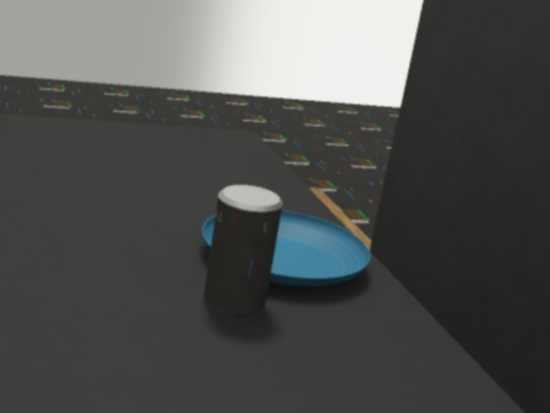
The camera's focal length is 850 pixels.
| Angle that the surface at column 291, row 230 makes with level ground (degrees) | 26 |
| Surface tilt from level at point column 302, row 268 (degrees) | 0 |
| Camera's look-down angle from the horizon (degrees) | 20 |
